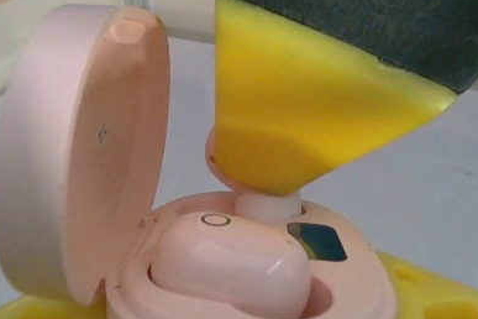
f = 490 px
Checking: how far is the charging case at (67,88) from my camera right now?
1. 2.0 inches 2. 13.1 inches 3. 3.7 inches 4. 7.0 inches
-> 1
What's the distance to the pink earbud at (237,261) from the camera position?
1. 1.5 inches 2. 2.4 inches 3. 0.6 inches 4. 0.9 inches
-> 2
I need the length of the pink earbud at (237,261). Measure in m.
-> 0.020 metres.
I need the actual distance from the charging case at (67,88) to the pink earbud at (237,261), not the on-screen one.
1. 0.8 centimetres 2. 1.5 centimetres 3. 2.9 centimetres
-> 3
